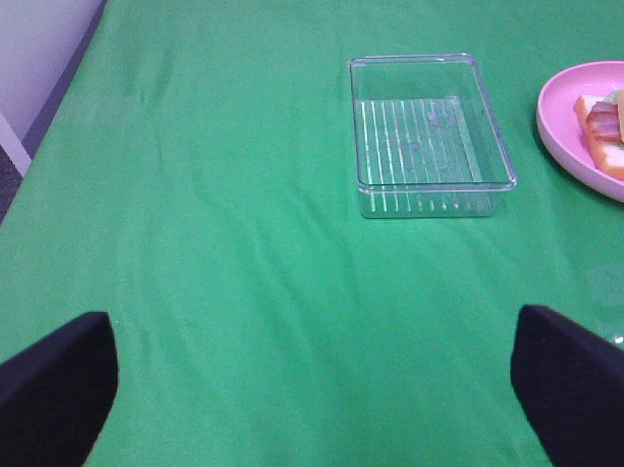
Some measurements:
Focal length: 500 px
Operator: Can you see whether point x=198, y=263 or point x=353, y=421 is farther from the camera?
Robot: point x=198, y=263
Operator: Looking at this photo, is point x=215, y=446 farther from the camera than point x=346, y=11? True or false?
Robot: False
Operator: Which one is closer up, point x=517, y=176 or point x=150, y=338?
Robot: point x=150, y=338
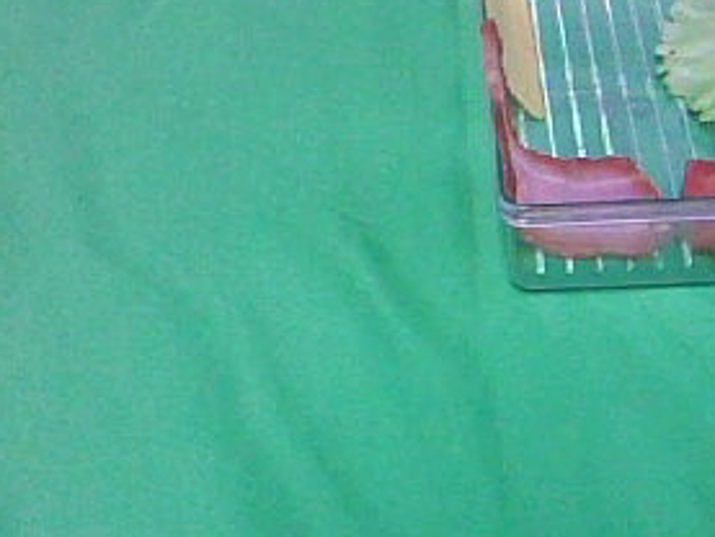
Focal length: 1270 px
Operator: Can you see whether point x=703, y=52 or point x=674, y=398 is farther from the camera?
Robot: point x=703, y=52
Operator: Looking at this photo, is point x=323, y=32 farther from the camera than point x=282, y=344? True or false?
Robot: True
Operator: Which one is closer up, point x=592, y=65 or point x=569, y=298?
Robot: point x=569, y=298
